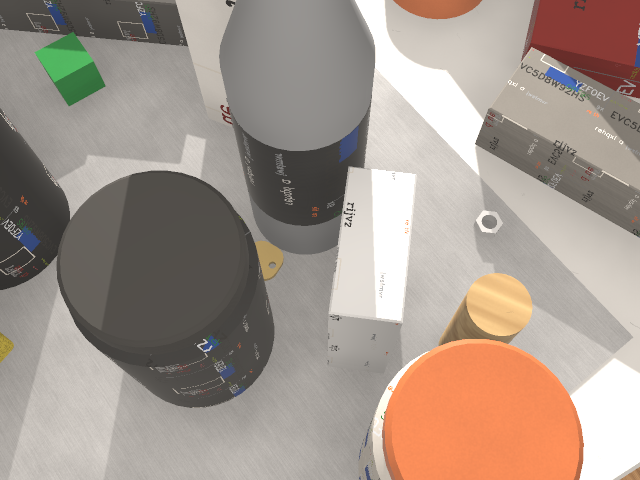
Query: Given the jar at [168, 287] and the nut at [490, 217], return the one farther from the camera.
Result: nut
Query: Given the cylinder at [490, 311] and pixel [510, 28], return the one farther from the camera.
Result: pixel [510, 28]
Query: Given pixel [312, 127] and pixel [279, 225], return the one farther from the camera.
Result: pixel [279, 225]
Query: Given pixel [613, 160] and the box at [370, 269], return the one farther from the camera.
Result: pixel [613, 160]
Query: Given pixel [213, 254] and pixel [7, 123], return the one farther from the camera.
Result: pixel [7, 123]
